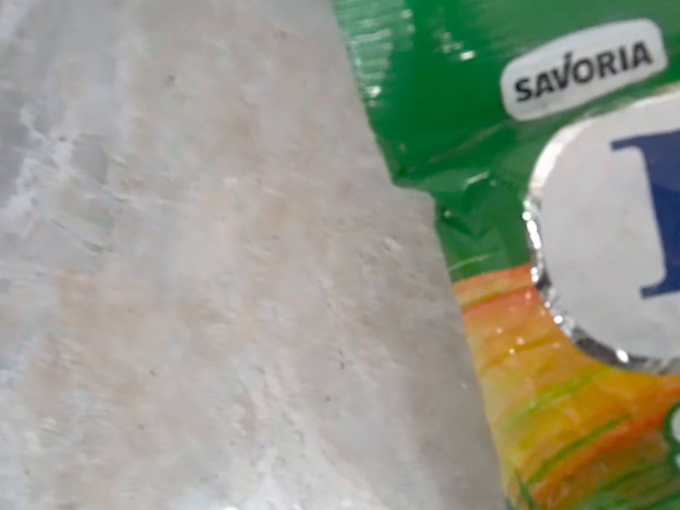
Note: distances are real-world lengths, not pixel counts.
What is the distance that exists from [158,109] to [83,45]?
0.65 inches

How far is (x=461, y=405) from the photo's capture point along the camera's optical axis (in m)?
0.114

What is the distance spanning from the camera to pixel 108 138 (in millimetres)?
128

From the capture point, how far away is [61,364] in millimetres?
137

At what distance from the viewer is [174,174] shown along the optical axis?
125mm

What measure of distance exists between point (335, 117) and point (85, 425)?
72mm

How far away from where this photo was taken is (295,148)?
11.7 cm

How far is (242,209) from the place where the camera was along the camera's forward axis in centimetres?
12.2

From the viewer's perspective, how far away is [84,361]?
136 millimetres

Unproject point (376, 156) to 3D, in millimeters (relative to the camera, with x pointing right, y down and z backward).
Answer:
(7, -16, -112)

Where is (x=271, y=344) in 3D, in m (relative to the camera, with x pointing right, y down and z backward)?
(-0.011, 0.015, -0.124)

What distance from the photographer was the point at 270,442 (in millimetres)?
127

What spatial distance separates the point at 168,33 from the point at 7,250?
4.8cm

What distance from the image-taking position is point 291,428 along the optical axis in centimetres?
12.5

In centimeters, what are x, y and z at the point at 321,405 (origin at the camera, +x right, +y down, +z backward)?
(-0.2, 2.5, -12.3)
